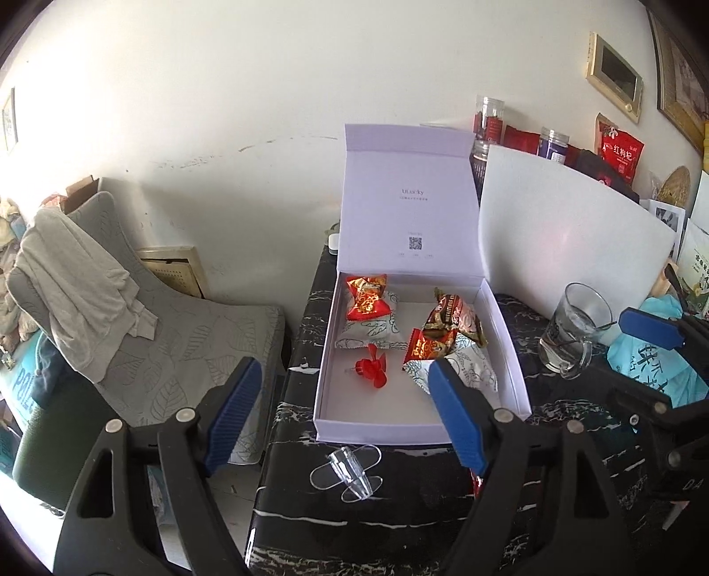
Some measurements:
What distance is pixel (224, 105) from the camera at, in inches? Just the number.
18.9
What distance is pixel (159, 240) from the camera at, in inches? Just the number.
29.2
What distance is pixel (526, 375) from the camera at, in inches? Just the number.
12.0
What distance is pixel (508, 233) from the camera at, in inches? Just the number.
13.9
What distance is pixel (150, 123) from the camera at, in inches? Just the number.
19.5
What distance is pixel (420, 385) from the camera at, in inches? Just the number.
11.1
